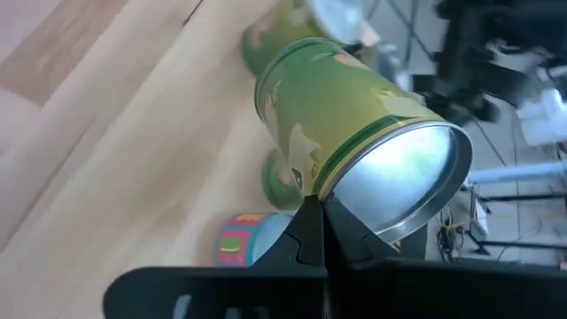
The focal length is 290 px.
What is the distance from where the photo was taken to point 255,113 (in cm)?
29.5

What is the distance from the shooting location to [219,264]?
0.800ft

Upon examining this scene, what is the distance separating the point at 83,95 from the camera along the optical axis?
1.065ft

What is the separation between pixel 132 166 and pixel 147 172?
0.45 inches

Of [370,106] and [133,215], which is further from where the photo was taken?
[133,215]

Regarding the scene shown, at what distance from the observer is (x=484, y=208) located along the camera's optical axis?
2.88m

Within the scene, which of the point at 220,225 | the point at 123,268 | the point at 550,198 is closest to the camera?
the point at 123,268

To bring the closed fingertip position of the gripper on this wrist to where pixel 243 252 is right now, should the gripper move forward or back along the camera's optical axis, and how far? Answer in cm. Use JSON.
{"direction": "forward", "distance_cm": 11.1}

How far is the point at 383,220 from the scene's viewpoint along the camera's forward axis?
0.15 meters

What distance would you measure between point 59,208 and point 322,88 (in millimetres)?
181

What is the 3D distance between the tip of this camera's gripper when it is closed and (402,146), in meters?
0.05

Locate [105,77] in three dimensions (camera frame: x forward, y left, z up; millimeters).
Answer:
(342, 219, 102)

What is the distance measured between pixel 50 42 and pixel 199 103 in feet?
0.68

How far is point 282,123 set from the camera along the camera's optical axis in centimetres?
13.4

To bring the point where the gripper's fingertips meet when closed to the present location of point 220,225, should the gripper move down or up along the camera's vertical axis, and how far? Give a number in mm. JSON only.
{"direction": "down", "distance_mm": 36}

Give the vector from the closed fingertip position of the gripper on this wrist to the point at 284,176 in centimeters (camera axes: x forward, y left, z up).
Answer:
(15.0, 1.4, 0.6)

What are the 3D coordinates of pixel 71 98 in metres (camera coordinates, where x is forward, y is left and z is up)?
(0.317, 0.242, 0.071)

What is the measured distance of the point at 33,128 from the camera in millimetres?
292

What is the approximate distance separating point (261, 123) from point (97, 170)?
15.2 centimetres

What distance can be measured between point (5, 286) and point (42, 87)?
8.99 inches

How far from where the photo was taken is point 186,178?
0.780 ft

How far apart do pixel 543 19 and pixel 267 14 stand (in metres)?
0.31

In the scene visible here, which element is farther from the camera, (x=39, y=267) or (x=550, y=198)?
(x=550, y=198)

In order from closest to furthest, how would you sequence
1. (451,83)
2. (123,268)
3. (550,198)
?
(123,268) < (451,83) < (550,198)

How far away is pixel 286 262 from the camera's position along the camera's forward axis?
2.37 inches

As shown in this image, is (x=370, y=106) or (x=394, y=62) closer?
(x=370, y=106)

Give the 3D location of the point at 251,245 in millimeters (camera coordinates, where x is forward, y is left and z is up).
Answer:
(213, 28, -62)
